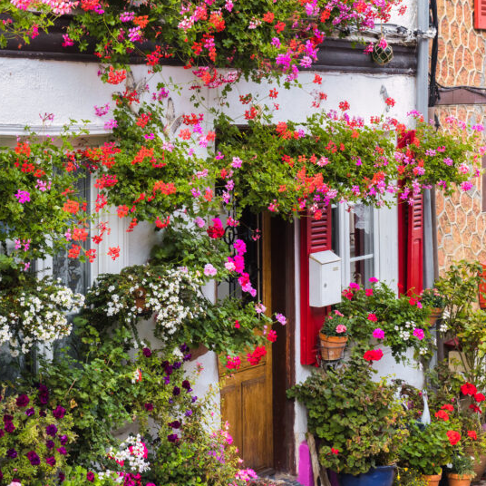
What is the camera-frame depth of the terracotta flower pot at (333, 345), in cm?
841.4
